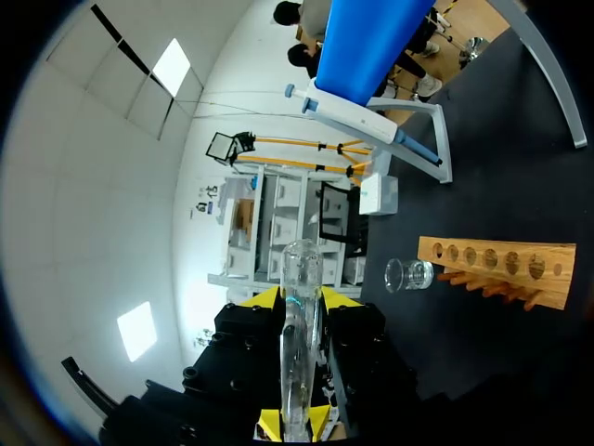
- For the point at (302, 169) and the point at (392, 266), whose distance to the camera is larger?
A) the point at (392, 266) B) the point at (302, 169)
- B)
- What's the 3D distance the point at (411, 332) to the point at (253, 82)?
A) 3075 centimeters B) 676 centimeters C) 317 centimeters D) 1442 centimeters
- C)
- Which lies at the greater depth: the point at (411, 332) or the point at (328, 261)?
A) the point at (328, 261) B) the point at (411, 332)
- A)
- Work out which of the point at (330, 183) and the point at (253, 82) is closer to the camera.
A) the point at (330, 183) B) the point at (253, 82)
- A)
- Say how far the point at (392, 266) is from the point at (330, 183).
A) 174 centimeters B) 307 centimeters
- A)
- I'd like the distance from the camera to the point at (177, 183).
A) 138 centimeters B) 226 centimeters
- B)
